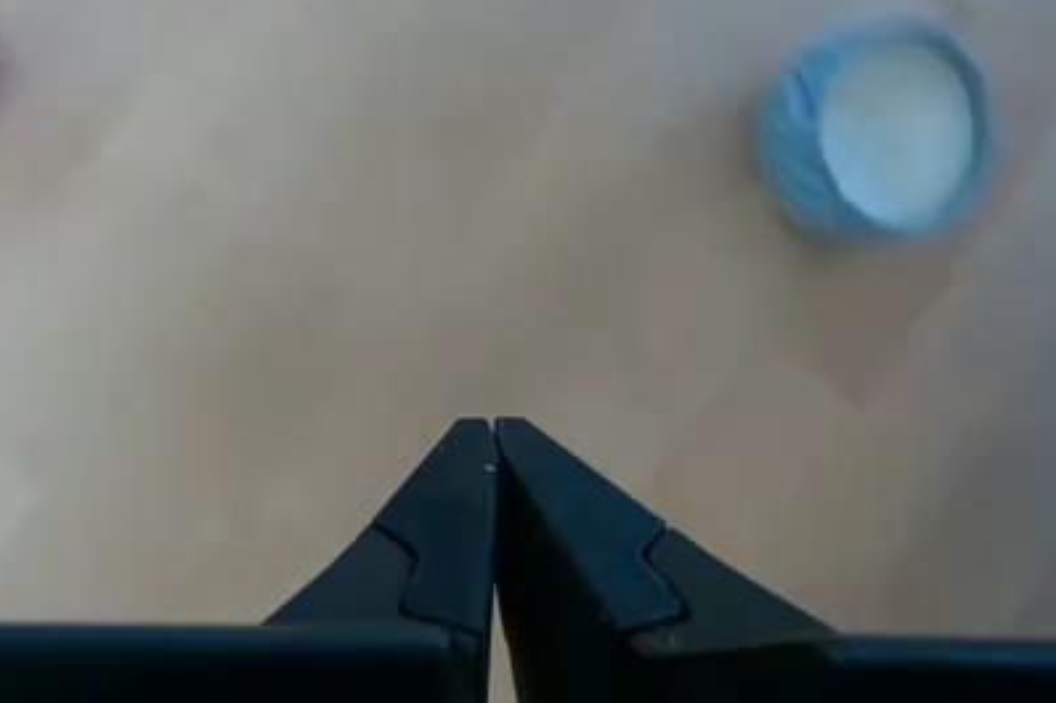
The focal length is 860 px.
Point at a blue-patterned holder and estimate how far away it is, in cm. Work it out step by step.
Pixel: (818, 208)
Edges: (760, 157), (992, 111)
Apparent size = √((992 − 760)² + (157 − 111)²) = 237 px
True size ≈ 6.7 cm
Depth = focal length × true size / apparent size = 860 × 6.7 / 237 = 24.3 cm
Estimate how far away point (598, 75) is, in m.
0.258
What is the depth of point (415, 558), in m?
0.068
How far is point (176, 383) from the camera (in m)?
0.238
